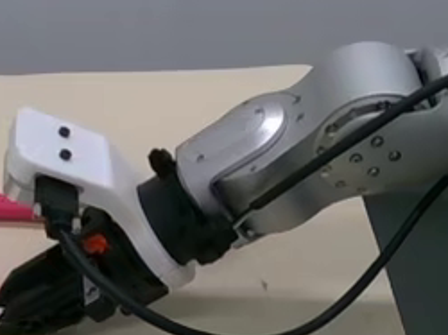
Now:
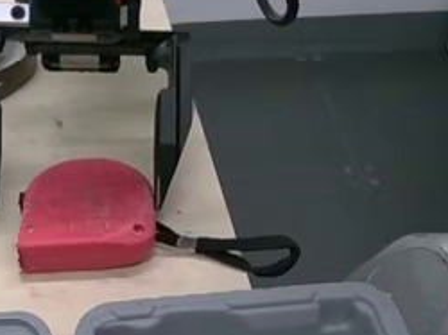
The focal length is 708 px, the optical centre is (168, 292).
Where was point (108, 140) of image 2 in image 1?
[309, 305]
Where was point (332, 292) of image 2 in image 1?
out of view
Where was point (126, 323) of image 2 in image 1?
out of view
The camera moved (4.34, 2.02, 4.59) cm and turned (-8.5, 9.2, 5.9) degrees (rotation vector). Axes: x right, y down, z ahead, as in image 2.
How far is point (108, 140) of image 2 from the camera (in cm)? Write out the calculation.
Match in image 1: (309, 305)
Lens distortion: small
With the camera's turn undone = (309, 305) rotated by (8.5, -9.2, -5.9) degrees = (189, 191)
Shift in x = 189 - 108 = 81 px
Pixels from centre = 189 - 168 = 21 px
Depth = (focal length * move right - pixels from centre * move ahead) / shift = (708 * 4.34 - 21 * 4.59) / 81 = (3072.72 - 96.39) / 81 = 2976.33 / 81 = 36.7 cm
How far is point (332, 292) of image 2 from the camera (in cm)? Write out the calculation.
Match in image 1: out of view, so can't triangulate
Estimated depth: about 26.4 cm
